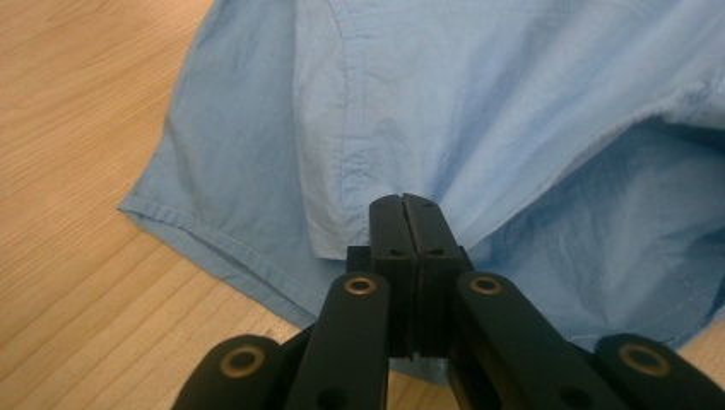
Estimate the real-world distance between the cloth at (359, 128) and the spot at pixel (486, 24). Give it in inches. Around 2.8 in.
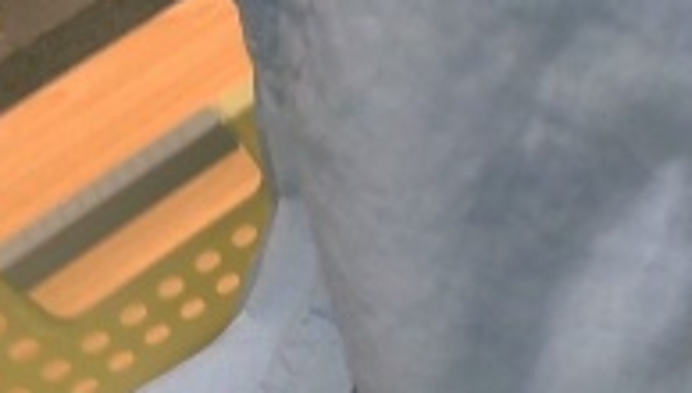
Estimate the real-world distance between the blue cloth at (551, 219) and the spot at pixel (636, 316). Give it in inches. Around 0.4 in.
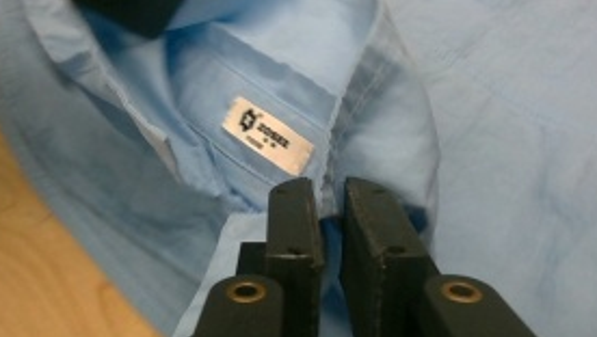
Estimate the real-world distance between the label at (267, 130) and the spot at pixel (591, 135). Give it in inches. Around 5.0 in.
